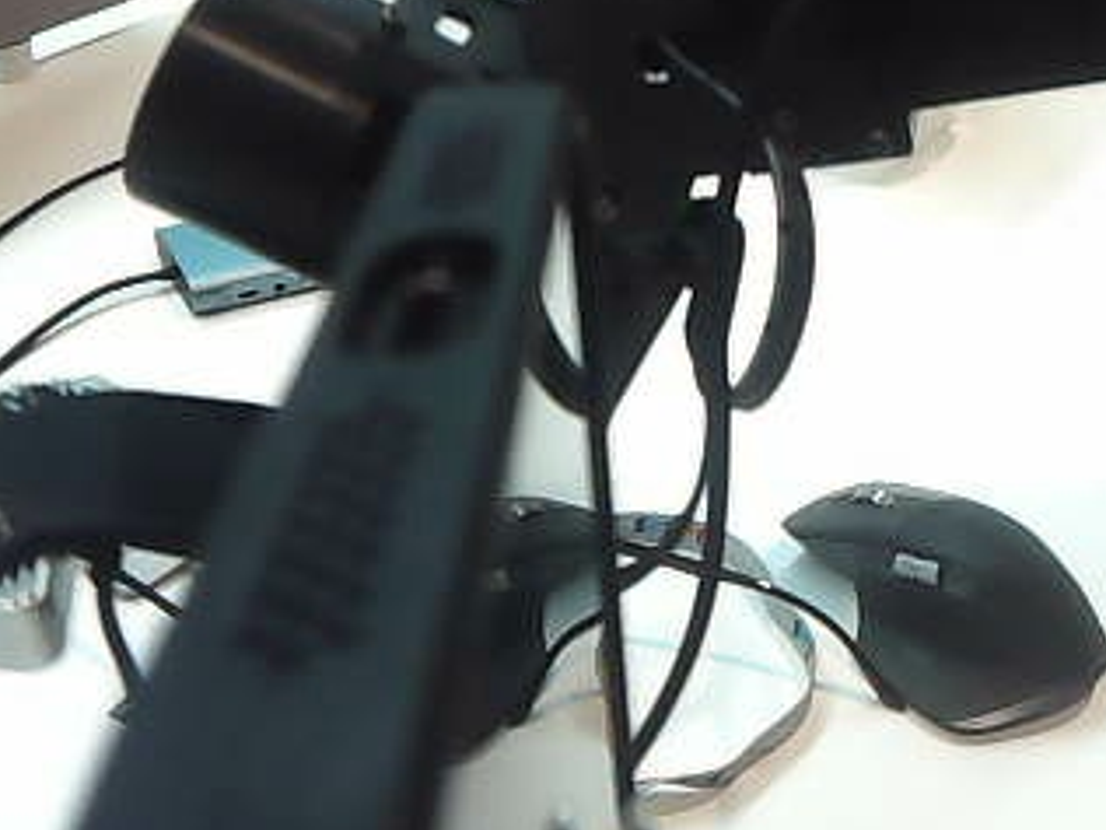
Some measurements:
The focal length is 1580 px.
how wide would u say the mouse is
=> 103 millimetres.
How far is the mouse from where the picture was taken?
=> 536 millimetres.
